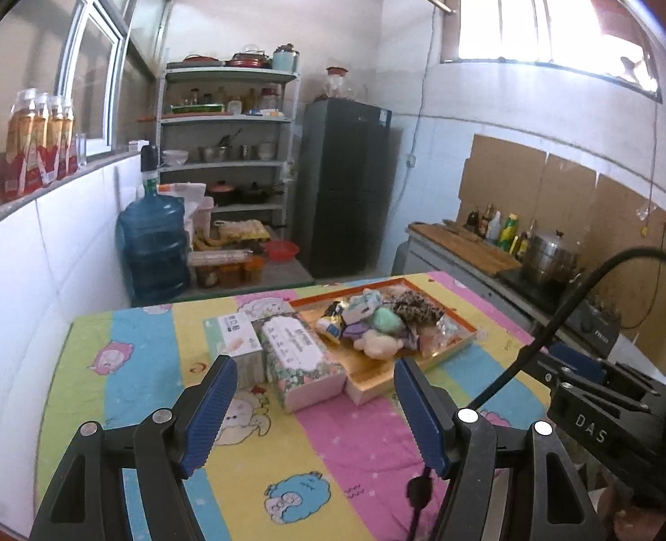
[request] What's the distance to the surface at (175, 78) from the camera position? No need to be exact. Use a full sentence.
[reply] From the lens, the surface at (175, 78) is about 145 centimeters away.
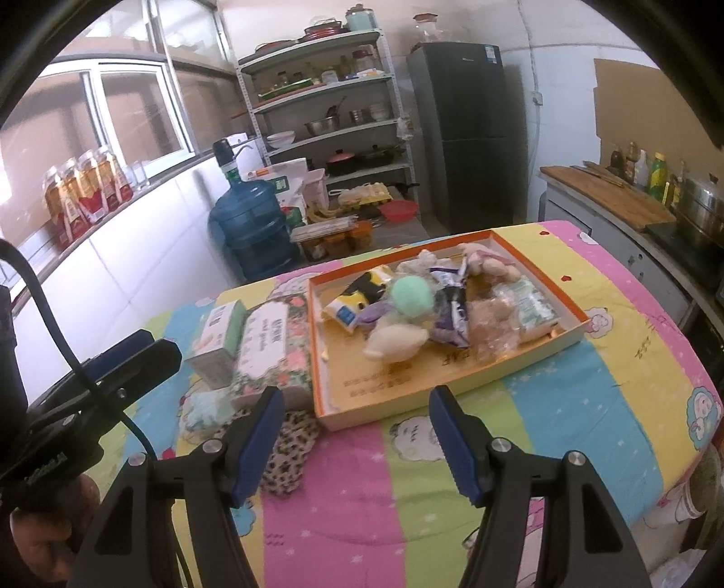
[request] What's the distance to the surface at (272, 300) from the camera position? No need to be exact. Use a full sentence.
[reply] From the lens, the surface at (272, 300) is about 34 centimeters away.
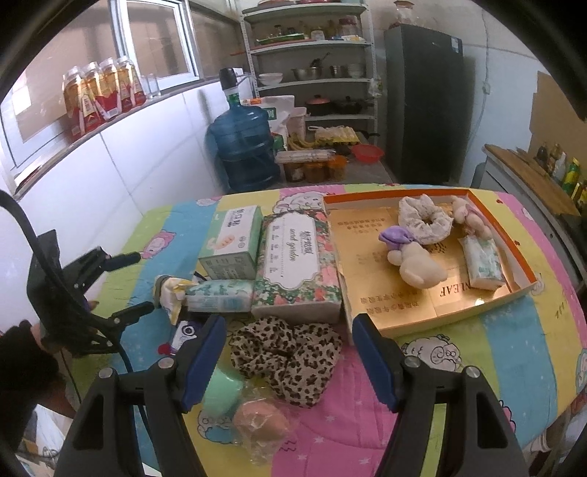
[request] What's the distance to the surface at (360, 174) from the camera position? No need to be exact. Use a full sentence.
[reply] From the lens, the surface at (360, 174) is about 101 centimeters away.
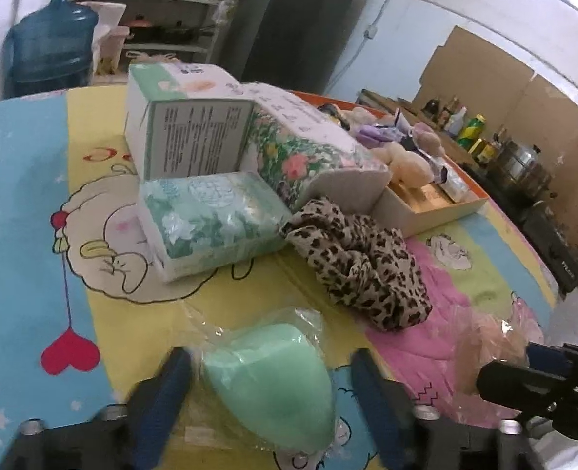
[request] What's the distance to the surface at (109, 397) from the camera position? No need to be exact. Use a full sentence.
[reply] From the lens, the surface at (109, 397) is about 9 centimeters away.
